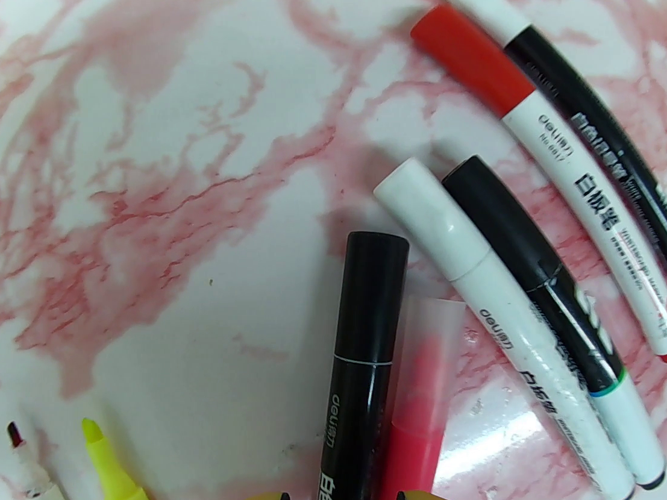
Input: which one's farther from the fingertips, the white marker @ 410,193 or the red cap @ 445,34?
Output: The red cap.
Input: In the image, should the red cap @ 445,34 move up or down to reach the pink highlighter @ 432,321?
Output: Down.
Input: Which direction in the image, down or up, should the red cap @ 445,34 be moved toward the black marker @ 375,257?
Output: Down.
Input: Horizontally in the frame, is the hand to the right or left of the black marker @ 375,257?
Output: Left.
Input: In which horizontal direction in the image should the gripper be moved to line up with the pink highlighter @ 432,321?
Output: Right.
